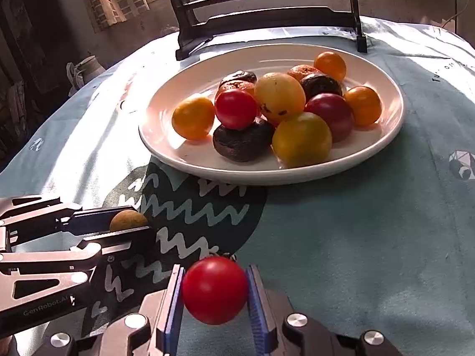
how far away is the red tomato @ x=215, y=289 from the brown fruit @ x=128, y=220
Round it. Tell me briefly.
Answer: approx 4 inches
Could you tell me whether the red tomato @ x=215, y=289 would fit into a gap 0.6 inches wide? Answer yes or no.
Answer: no
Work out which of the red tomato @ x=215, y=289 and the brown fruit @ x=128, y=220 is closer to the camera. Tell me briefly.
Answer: I'd say the red tomato.
